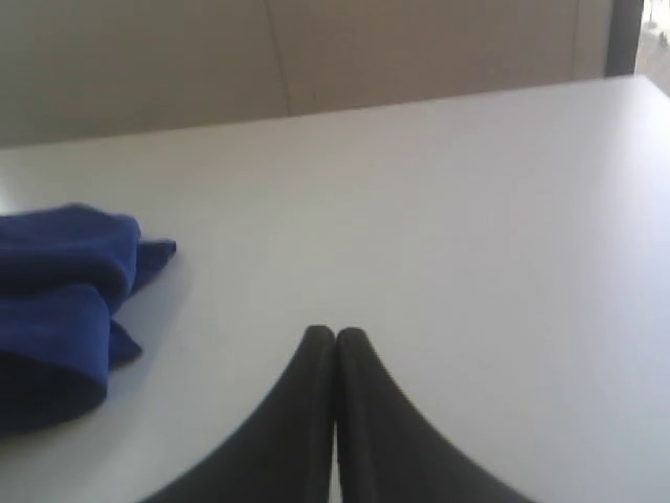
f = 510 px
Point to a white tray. I don't see the white tray anywhere in the frame.
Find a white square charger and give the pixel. I can't spot any white square charger.
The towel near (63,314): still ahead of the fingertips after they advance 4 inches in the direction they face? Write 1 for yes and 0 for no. 1
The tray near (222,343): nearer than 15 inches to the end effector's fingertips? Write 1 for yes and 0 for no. I can't tell, because I don't see any tray.
